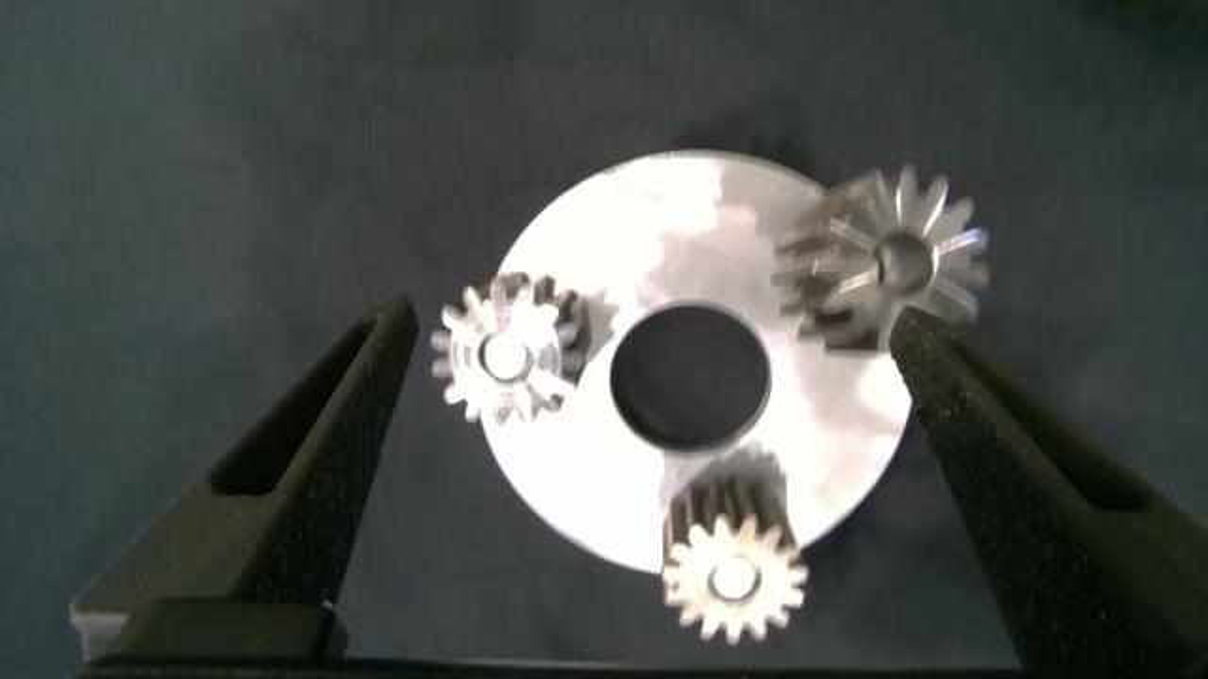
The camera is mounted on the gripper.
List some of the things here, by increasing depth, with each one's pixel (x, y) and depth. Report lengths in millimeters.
- silver metal gear: [871, 248], 139 mm
- silver metal gear: [518, 346], 165 mm
- silver metal gear: [731, 563], 178 mm

